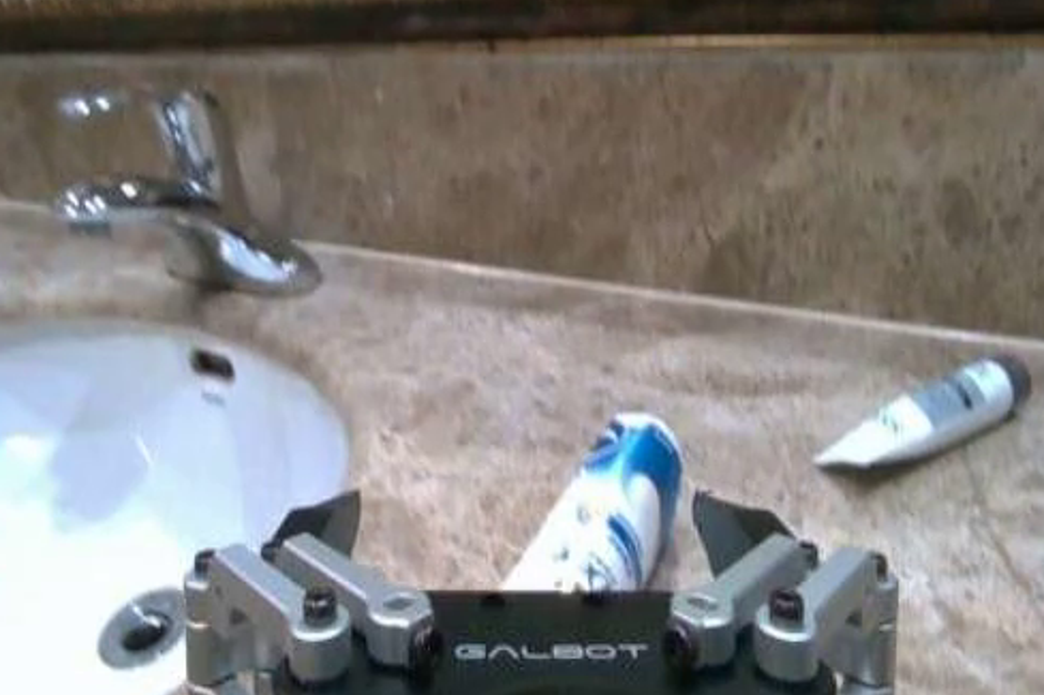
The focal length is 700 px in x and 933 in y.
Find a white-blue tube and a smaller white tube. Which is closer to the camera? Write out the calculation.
White-blue tube: at (610, 499), depth: about 25.3 cm
Smaller white tube: at (925, 413), depth: about 31.8 cm
Comparison: 25.3 < 31.8
Closer to the camera: white-blue tube
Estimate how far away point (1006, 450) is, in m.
0.321
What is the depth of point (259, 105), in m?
0.597
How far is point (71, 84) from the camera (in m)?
0.698
